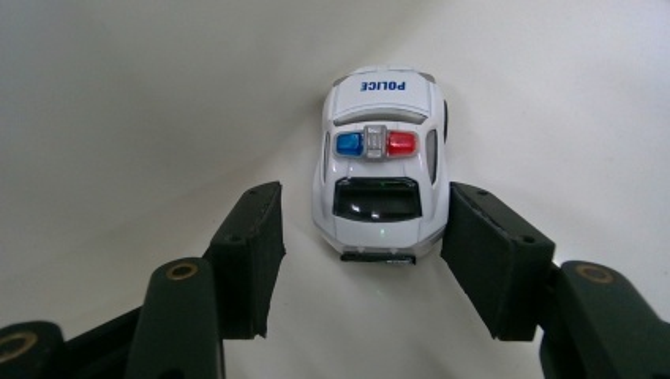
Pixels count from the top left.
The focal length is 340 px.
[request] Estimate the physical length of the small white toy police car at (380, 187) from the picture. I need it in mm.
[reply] 57 mm
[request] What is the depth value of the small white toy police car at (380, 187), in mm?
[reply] 92 mm
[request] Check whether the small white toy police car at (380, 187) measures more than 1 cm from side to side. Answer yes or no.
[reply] Yes
